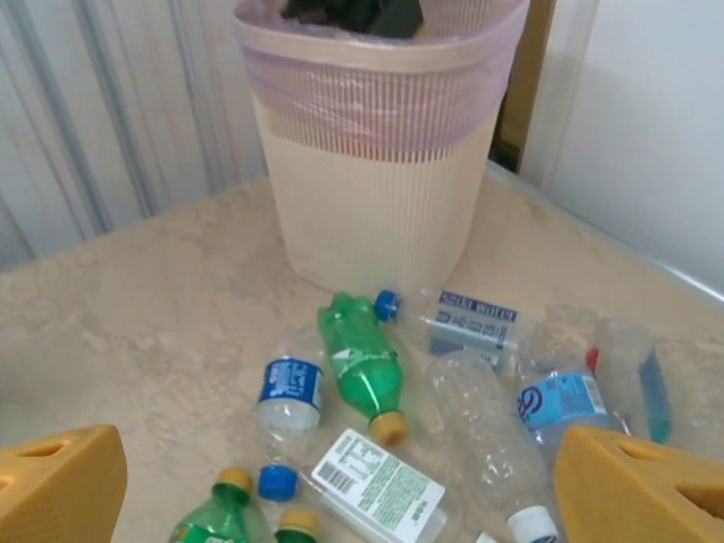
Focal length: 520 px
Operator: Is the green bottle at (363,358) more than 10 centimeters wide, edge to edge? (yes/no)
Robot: no
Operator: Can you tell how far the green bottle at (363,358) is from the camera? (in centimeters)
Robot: 47
